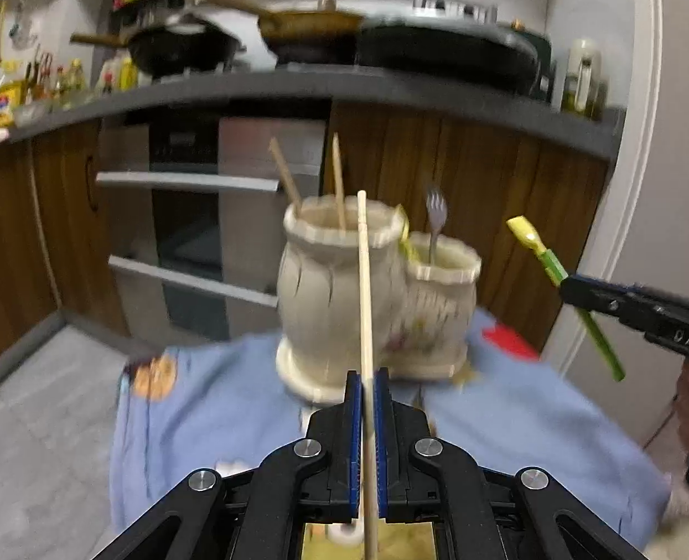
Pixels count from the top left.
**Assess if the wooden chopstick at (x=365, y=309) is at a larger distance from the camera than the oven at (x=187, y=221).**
no

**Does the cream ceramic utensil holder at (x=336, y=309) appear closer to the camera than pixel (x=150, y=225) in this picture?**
yes

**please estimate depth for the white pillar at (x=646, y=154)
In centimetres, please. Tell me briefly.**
Approximately 27.6 centimeters.

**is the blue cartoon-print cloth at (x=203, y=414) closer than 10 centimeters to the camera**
no

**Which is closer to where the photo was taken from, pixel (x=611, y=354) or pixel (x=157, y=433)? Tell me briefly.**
Pixel (x=611, y=354) is closer to the camera.

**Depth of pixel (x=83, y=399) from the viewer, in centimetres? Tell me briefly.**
Looks like 76.7 centimeters.

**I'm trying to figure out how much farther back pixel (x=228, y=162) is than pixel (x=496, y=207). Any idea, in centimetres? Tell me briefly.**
My estimate is 8.7 centimeters.

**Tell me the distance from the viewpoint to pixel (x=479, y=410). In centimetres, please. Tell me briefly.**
Somewhere near 27.9 centimeters.

